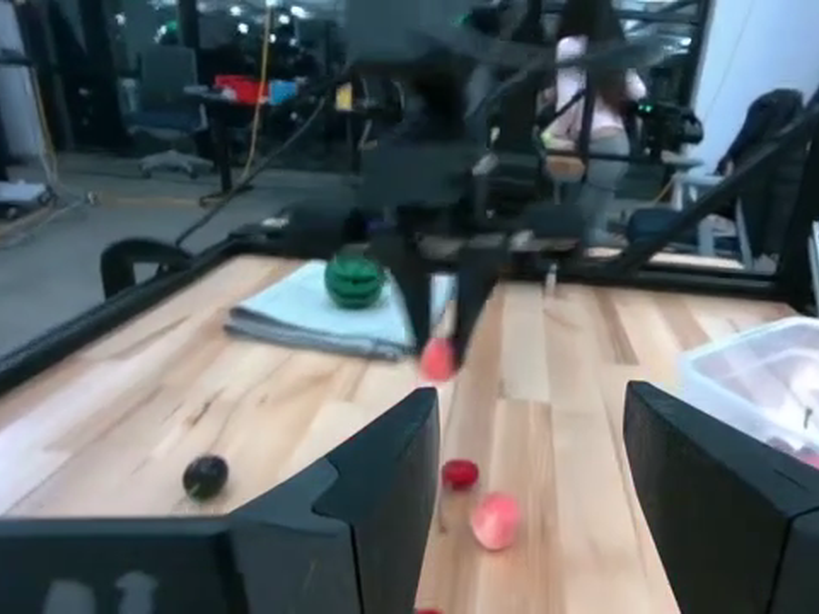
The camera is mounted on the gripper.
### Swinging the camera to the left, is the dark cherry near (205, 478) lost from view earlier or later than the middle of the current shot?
later

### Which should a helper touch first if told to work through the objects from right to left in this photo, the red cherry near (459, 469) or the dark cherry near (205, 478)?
the red cherry

